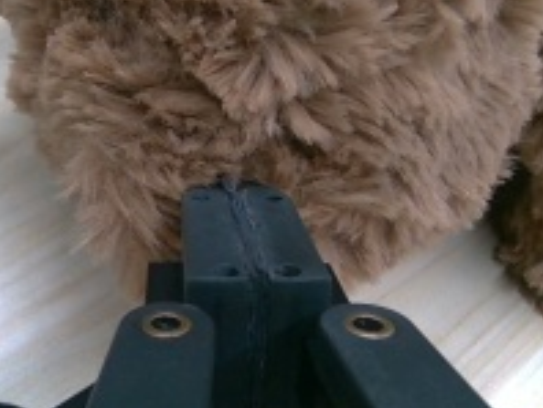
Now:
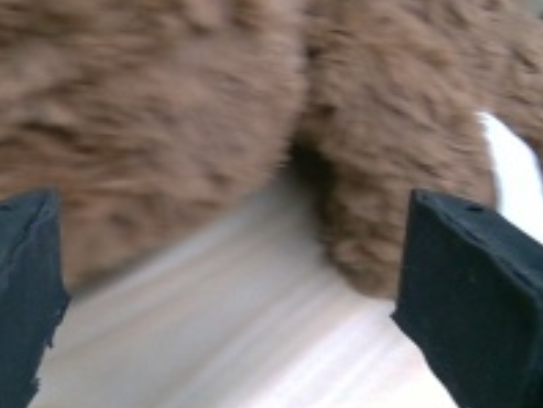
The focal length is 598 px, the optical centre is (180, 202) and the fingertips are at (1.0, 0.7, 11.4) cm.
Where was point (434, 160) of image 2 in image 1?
out of view
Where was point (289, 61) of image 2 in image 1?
[534, 62]
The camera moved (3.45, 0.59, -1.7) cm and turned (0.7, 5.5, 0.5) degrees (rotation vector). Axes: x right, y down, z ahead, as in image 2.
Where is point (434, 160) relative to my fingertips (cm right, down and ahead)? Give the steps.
Same point in image 1: out of view, so can't triangulate
Depth ≈ 20.0 cm
Right of the camera = (x - centre x) · depth / focal length = (434 - 180) · 20.0 / 598 = 8.5 cm
Down from the camera = (y - centre y) · depth / focal length = (160 - 202) · 20.0 / 598 = -1.4 cm
Offset = (right, down, depth) - fingertips = (8.5, -1.4, 20.0) - (1.0, 0.7, 11.4) = (7.5, -2.1, 8.6) cm
Would the fingertips close on that exact spot? no
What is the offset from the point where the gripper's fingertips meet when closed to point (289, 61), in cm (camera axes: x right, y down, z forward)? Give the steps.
Same point in image 1: (534, 62)
Lens distortion: small
Without the rotation = (534, 62) rotated by (-0.7, -5.5, -0.5) degrees = (458, 74)
Shift in x = 458 - 289 = 169 px
Pixels from centre = 458 - 180 = 278 px
Depth = (focal length · move right - pixels from centre · move ahead) / shift = (598 · 3.45 - 278 · (-1.7)) / 169 = (2063.1 - (-472.6)) / 169 = 2535.7 / 169 = 15.0 cm
Right of the camera = (x - centre x) · depth / focal length = (289 - 180) · 15.0 / 598 = 2.7 cm
Down from the camera = (y - centre y) · depth / focal length = (61 - 202) · 15.0 / 598 = -3.5 cm
Offset = (right, down, depth) - fingertips = (2.7, -3.5, 15.0) - (1.0, 0.7, 11.4) = (1.7, -4.2, 3.6) cm
Would the fingertips close on that exact spot? no
